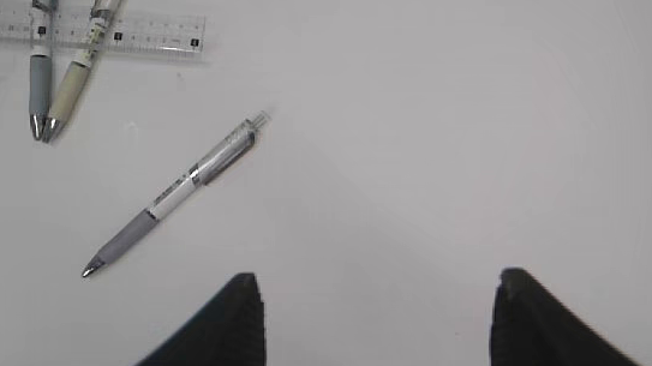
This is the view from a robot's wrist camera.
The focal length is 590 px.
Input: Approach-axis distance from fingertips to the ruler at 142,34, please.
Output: 29.7 centimetres
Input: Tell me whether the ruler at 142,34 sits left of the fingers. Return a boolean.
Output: True
